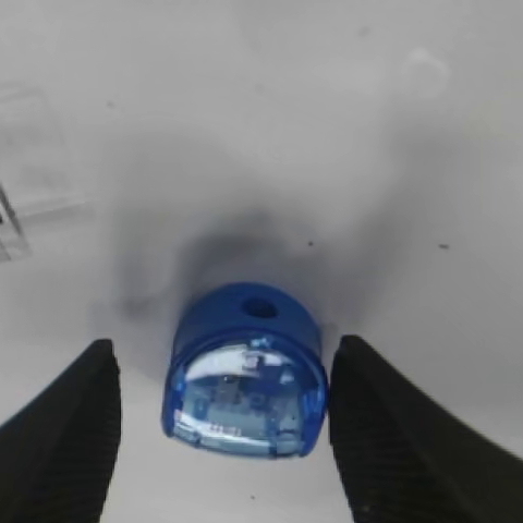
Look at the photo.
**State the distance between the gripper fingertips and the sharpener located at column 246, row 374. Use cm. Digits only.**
0.9

